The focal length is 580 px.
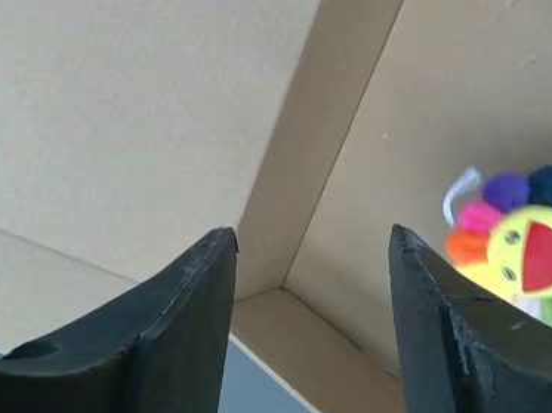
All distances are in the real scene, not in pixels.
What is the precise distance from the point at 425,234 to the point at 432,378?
0.196 metres

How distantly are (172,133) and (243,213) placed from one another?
49 mm

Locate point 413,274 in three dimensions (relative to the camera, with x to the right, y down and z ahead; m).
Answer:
(0.027, 0.013, 0.112)

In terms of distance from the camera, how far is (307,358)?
11.21 inches

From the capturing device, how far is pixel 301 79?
0.830 feet

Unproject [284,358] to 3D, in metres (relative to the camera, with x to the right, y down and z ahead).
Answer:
(0.005, 0.072, 0.279)

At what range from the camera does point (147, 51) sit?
0.253m

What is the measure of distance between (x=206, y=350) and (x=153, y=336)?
0.034 metres

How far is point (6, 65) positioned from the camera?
0.263 metres

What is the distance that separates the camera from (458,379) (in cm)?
7.9

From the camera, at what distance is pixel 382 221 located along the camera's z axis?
0.977 ft

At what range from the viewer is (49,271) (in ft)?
0.960

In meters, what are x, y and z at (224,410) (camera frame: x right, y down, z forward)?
(-0.032, 0.129, 0.379)

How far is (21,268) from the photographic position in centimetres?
29.3

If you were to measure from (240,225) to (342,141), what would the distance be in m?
0.074

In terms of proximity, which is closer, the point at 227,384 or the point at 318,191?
the point at 318,191

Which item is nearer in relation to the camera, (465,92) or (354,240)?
(465,92)

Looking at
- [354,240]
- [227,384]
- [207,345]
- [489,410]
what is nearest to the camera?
[489,410]

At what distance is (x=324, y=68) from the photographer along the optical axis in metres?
0.261

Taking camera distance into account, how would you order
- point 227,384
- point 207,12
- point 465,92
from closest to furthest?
1. point 207,12
2. point 465,92
3. point 227,384

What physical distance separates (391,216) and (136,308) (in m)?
0.216

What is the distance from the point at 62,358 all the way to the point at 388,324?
251 millimetres

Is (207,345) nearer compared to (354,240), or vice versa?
(207,345)
